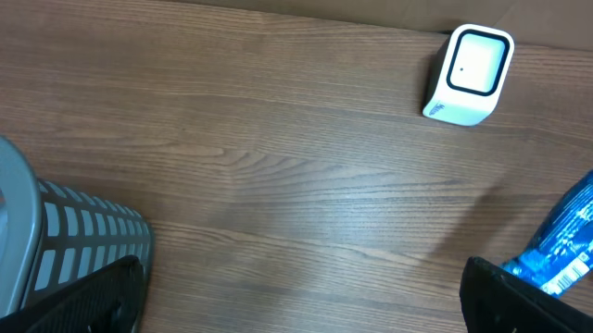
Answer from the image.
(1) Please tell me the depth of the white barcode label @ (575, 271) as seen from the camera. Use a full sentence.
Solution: Measured from the camera, the white barcode label @ (575, 271) is 29.9 centimetres away.
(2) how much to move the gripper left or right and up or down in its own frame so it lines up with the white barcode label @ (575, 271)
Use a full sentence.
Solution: To center the white barcode label @ (575, 271) on the tool axis, the gripper moves 27.8 centimetres right and 15.3 centimetres down.
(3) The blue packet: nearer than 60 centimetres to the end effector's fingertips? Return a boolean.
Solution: true
